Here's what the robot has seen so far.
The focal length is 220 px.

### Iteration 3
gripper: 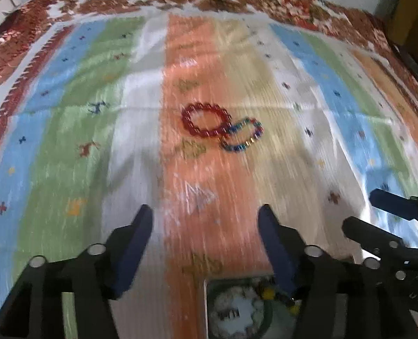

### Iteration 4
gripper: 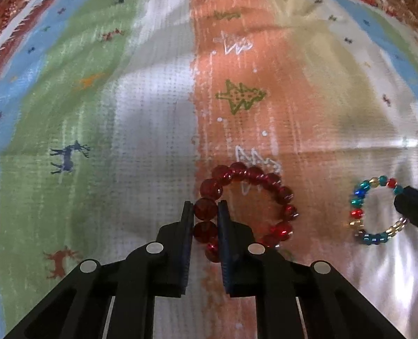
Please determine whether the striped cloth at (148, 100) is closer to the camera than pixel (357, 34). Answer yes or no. yes
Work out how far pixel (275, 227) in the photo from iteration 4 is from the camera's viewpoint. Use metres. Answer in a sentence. Pixel (275, 227) in the photo from iteration 4 sits about 0.136 metres away.
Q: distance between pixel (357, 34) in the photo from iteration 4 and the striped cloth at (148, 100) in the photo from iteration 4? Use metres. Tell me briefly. approx 0.345 metres
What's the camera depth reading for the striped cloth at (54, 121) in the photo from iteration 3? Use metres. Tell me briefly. Roughly 0.269 metres from the viewpoint.
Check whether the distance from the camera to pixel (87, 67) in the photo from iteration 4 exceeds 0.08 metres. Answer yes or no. yes
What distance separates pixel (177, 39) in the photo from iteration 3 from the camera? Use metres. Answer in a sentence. I'd say 0.425 metres.
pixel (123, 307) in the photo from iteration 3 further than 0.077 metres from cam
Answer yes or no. yes
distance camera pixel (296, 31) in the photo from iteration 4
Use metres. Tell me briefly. Maybe 0.221 metres.
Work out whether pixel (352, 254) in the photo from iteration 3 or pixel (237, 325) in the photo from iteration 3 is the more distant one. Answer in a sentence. Pixel (352, 254) in the photo from iteration 3 is further.
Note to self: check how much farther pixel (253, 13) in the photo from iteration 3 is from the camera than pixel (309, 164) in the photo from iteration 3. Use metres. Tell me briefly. 0.288 metres more distance.
